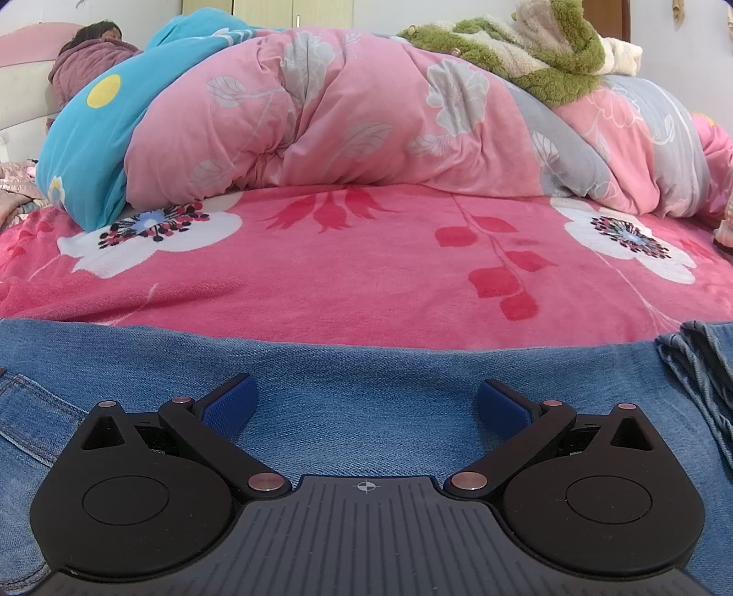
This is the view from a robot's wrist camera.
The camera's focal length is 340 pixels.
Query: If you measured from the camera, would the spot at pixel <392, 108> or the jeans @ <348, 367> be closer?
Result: The jeans @ <348, 367>
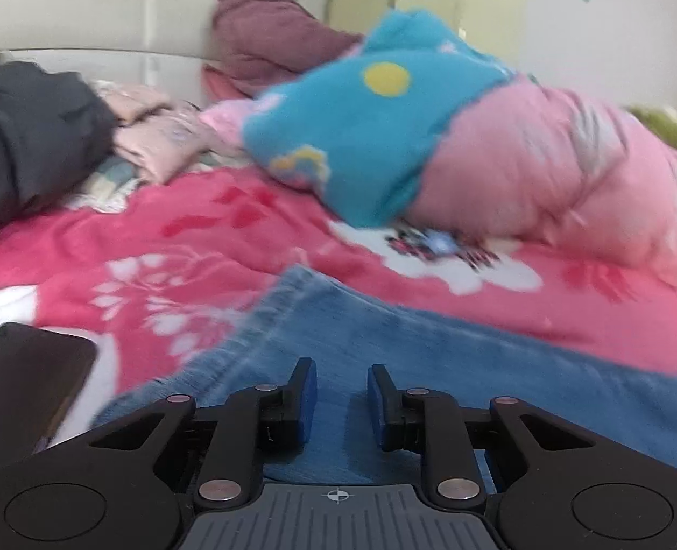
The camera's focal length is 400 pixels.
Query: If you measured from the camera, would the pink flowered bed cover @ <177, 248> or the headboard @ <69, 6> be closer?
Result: The pink flowered bed cover
